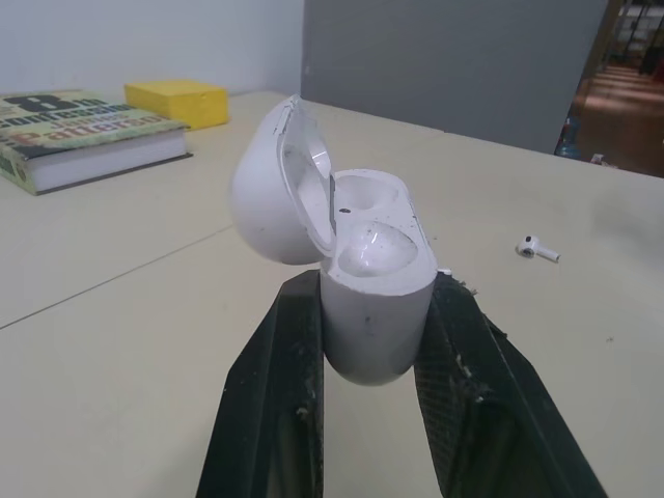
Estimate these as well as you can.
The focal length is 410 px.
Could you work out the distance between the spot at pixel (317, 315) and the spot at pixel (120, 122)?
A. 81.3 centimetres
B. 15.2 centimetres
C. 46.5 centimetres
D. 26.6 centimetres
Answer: C
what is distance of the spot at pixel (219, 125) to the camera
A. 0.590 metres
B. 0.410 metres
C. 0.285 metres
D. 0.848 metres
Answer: A
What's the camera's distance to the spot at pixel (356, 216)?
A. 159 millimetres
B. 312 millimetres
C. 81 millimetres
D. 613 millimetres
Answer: C
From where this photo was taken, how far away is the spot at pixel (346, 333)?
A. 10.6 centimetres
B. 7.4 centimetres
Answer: B
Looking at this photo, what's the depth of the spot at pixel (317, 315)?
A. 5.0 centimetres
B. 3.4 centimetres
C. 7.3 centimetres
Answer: C
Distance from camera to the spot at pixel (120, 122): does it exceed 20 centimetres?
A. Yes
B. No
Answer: A
